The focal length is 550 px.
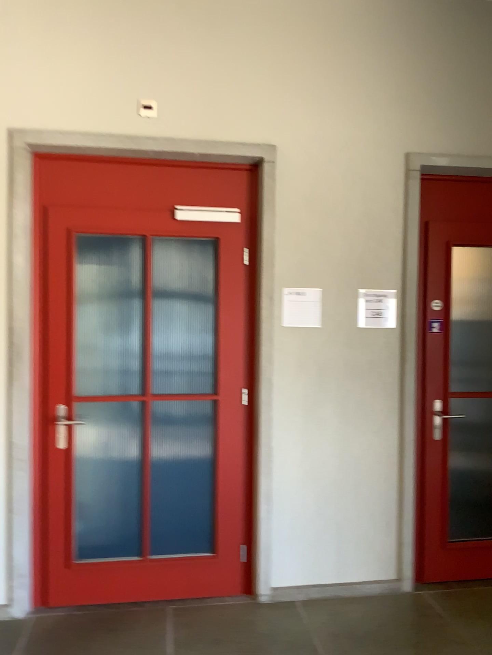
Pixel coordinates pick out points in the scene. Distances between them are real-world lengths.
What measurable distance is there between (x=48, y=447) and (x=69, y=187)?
138cm

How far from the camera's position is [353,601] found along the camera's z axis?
9.84ft

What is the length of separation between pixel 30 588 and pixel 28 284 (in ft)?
5.17

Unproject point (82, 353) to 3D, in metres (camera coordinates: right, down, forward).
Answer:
(-1.11, 0.22, 3.74)

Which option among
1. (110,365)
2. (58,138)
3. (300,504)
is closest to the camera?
(58,138)

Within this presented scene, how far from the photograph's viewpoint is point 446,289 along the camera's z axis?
3180 mm

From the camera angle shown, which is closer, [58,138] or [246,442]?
[58,138]

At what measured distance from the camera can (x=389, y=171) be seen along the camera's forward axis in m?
3.07

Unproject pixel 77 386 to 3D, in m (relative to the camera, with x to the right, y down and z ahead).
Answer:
(-1.15, 0.45, 3.77)

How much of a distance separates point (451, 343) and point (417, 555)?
1235mm

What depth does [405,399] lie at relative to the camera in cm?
309

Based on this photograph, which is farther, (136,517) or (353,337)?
(136,517)

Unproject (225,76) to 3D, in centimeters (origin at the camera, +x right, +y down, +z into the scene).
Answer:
(-10, -130, 293)

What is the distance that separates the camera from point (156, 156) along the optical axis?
9.50 feet

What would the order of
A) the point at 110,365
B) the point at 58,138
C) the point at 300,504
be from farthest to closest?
the point at 110,365
the point at 300,504
the point at 58,138

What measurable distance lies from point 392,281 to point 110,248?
191 cm

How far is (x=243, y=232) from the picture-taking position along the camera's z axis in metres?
3.04

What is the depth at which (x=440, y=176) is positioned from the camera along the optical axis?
3156 millimetres

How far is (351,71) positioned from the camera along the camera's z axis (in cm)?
302

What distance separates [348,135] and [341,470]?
186 centimetres

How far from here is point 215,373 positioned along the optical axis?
304 cm

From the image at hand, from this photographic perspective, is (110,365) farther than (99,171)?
Yes

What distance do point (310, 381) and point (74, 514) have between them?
1.91 metres
